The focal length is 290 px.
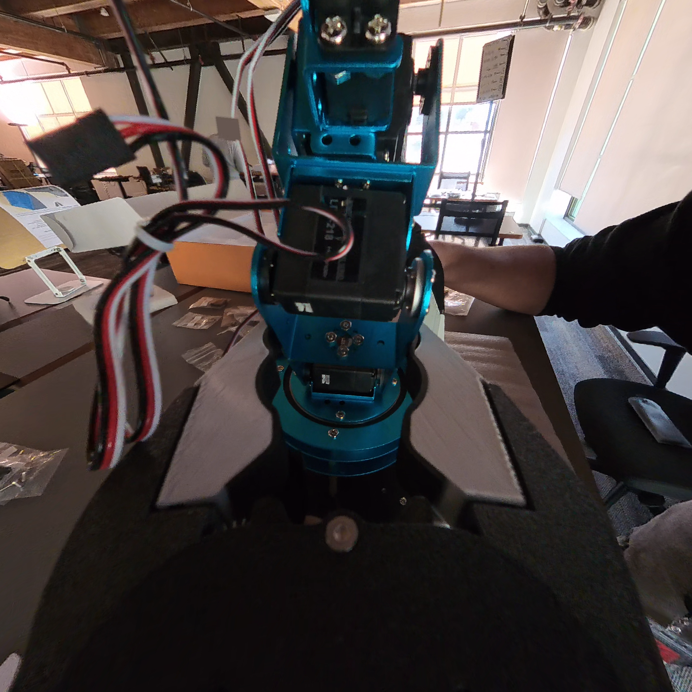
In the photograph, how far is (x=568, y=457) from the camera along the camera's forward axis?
0.805 ft

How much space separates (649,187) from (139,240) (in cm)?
373.6

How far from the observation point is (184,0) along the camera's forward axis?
13.781 feet

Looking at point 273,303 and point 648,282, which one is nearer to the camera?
point 273,303

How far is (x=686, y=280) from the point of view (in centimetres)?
28.5

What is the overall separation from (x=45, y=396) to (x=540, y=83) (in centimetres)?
680.3

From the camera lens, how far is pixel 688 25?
89.28 inches

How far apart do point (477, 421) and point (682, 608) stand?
653 millimetres

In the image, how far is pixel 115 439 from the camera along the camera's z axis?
74mm

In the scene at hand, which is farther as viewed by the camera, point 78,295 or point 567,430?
point 78,295

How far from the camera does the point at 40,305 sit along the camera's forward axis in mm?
1090

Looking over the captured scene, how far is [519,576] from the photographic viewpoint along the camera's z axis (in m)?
0.046

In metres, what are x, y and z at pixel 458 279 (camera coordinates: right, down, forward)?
(0.156, -0.092, 0.402)

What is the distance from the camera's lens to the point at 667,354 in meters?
1.133

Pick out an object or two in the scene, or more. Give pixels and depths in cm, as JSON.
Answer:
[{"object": "orange box", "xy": [209, 262], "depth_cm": 52.7}, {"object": "office chair", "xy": [636, 430], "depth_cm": 103.7}]

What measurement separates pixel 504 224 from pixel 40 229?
280.8 centimetres

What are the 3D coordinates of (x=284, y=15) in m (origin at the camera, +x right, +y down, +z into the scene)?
(-0.021, -0.114, 0.100)

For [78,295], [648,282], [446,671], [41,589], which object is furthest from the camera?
[78,295]
